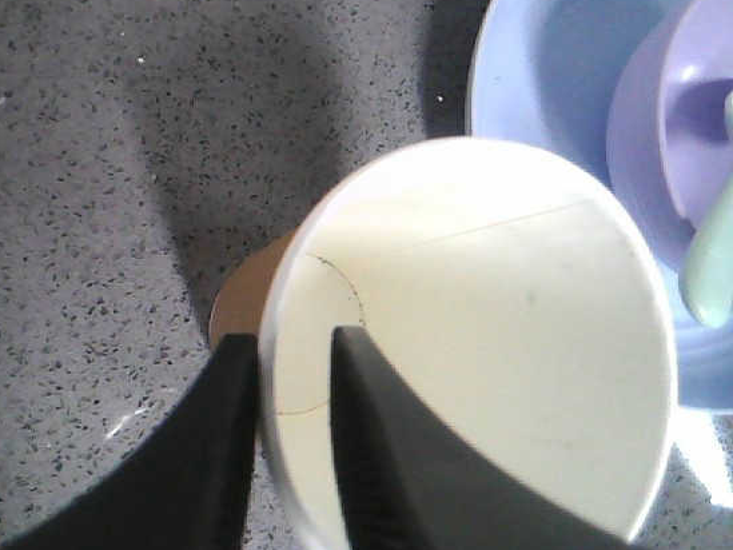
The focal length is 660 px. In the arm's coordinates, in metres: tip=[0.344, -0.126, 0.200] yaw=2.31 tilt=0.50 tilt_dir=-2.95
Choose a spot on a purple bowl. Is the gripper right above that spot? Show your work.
Purple bowl: pixel (648, 142)
Where the gripper would land: (194, 307)
Error right in the image ≈ 0.149 m
Error up in the image ≈ 0.060 m
Image right, in the arm's axes = (cos(yaw), sin(yaw)) = (cos(2.31), sin(2.31)) = (-0.674, 0.739)
Image up, in the arm's axes = (-sin(yaw), cos(yaw)) = (-0.739, -0.674)
Move = error right * image right + error up * image up = 0.149 * (-0.674, 0.739) + 0.060 * (-0.739, -0.674) = (-0.145, 0.070) m
Target = tip + move = (0.344, -0.126) + (-0.145, 0.070) = (0.199, -0.056) m
Length of the move = sqrt((-0.145)^2 + 0.070^2) = 0.161 m
Lined up (within 0.02 m)? 0.161 >= 0.02, so no
